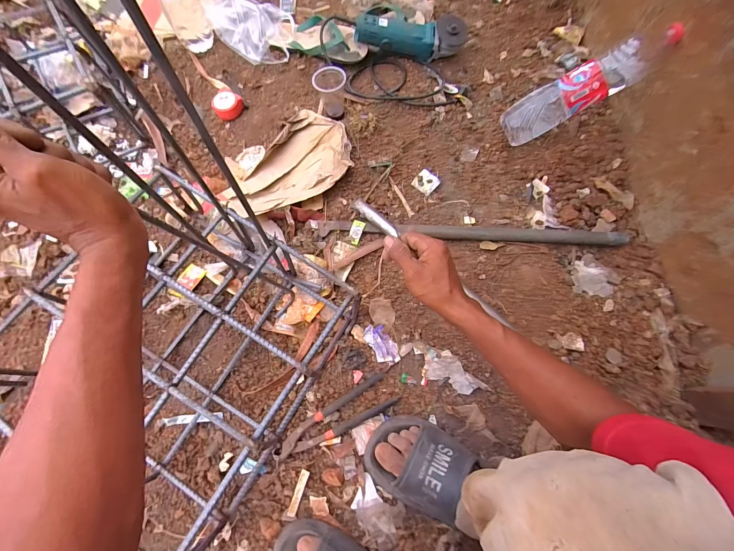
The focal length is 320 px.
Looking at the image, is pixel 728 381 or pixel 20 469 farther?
pixel 728 381

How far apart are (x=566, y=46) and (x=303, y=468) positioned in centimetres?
112.8

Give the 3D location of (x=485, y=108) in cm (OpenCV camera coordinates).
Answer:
(29.0, -41.0, 79.4)

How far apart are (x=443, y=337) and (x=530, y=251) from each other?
0.255 metres

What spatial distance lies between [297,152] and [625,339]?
74.1 cm

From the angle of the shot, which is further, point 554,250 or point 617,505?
point 554,250

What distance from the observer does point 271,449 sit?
0.532 m

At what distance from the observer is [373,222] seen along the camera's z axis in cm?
64.7

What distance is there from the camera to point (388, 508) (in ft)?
1.663

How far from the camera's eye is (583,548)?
0.452 feet

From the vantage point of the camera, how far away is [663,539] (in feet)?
0.417

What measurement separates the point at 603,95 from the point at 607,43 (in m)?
0.242

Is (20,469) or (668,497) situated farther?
(20,469)

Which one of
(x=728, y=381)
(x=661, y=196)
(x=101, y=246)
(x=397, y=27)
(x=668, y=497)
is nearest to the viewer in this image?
(x=668, y=497)

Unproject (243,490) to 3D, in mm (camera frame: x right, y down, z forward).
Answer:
(-196, 340, 513)

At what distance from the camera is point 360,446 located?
1.723 feet

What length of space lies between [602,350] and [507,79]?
0.671m

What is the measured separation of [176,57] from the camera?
812 millimetres

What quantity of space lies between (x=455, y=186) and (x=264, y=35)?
1.994 feet

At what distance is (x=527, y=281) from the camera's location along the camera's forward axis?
24.95 inches

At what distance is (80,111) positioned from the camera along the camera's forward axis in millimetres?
723

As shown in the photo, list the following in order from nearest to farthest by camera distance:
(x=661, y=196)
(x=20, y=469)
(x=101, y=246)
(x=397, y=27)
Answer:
(x=20, y=469) < (x=101, y=246) < (x=661, y=196) < (x=397, y=27)

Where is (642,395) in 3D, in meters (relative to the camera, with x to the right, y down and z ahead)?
(0.476, 0.207, 0.560)
